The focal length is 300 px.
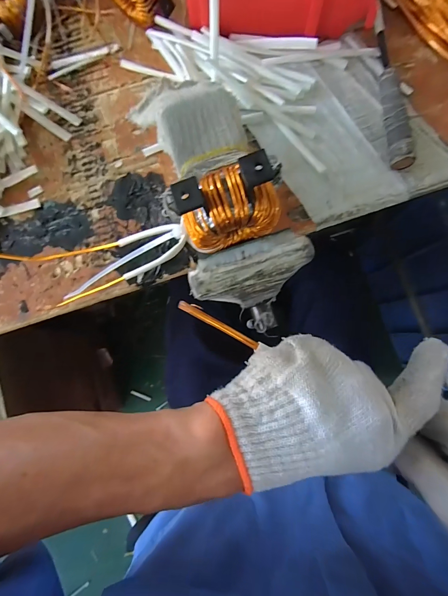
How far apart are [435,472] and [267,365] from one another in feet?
0.460

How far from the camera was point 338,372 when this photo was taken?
0.597 feet

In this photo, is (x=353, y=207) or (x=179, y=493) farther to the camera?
(x=353, y=207)

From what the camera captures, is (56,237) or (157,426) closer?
(157,426)

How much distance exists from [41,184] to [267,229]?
1.105ft

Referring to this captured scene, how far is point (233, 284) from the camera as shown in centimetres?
25.4

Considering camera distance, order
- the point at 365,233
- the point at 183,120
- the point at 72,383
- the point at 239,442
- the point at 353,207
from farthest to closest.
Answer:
the point at 365,233, the point at 72,383, the point at 353,207, the point at 183,120, the point at 239,442

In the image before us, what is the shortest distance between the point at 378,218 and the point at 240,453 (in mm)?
981

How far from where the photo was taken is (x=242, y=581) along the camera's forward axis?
0.254 m

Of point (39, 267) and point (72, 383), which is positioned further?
point (72, 383)

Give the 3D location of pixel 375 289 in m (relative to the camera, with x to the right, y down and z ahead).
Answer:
(0.582, -0.034, 1.156)

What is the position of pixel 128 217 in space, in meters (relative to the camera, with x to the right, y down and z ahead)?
(-0.127, -0.106, 0.397)

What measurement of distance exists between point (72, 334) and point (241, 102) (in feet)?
2.519

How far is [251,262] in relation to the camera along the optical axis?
250 millimetres

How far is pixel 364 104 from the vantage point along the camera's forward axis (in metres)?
0.403

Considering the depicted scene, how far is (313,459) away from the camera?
0.174 metres

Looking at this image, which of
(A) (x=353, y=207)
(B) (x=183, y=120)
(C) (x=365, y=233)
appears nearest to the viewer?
(B) (x=183, y=120)

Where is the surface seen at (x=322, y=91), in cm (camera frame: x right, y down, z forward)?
(13.4, -28.0, 40.7)

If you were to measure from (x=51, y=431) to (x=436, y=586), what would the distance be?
0.353m

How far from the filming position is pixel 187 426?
170mm

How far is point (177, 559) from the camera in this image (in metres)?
0.249

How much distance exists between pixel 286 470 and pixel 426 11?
600mm

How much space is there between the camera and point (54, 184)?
0.405 metres
